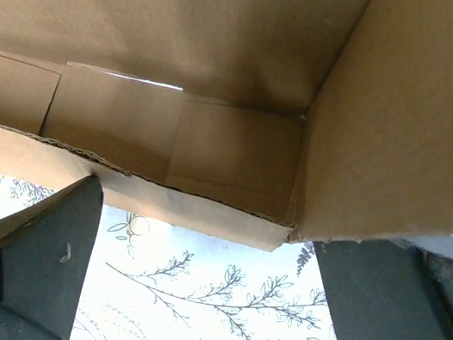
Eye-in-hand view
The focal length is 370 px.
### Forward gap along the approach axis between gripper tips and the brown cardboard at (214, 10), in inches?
~0.9 inches.

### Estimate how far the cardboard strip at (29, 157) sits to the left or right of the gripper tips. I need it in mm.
Left: 67 millimetres.

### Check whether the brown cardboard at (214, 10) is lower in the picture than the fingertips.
No.

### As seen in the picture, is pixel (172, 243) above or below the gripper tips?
Below.

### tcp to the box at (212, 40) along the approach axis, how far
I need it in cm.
~2.9 centimetres.

